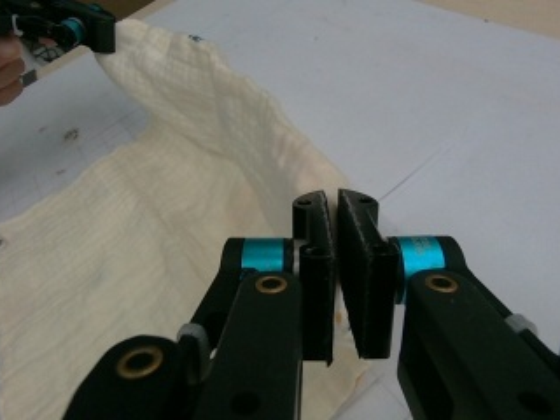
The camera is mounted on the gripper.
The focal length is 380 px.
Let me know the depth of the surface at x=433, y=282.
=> About 2.7 inches
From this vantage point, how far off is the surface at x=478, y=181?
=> About 8.6 inches
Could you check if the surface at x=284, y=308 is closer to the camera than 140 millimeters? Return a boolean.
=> True
